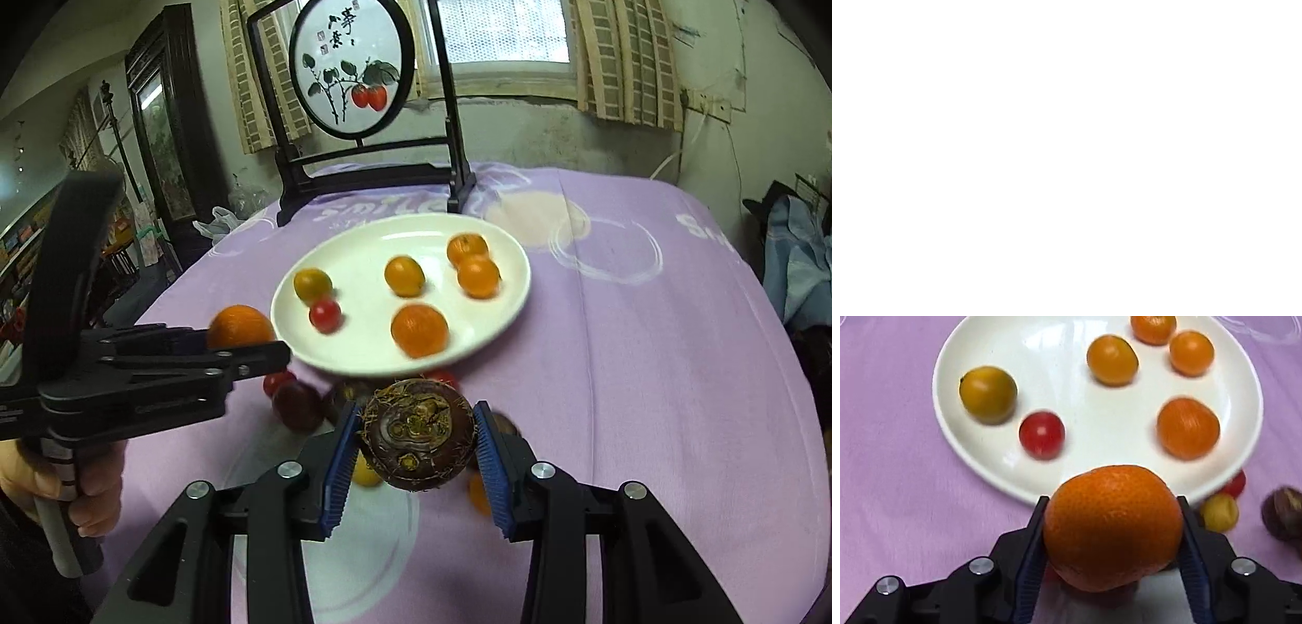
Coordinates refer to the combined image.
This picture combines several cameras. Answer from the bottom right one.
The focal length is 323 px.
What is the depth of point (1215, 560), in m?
0.082
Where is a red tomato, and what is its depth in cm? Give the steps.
Location: (1041, 434)
Endpoints: (1042, 411), (1042, 460)
Span in pixels = 460 - 411 = 49 px
Real span ≈ 3.1 cm
Distance from the camera = focal length · real span / span in pixels = 323 · 3.1 / 49 = 20.4 cm
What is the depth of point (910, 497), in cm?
18.4
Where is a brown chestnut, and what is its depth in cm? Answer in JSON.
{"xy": [1286, 513], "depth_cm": 19.2}
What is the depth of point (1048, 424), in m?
0.195
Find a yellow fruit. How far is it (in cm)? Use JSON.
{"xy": [1219, 511], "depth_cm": 18.7}
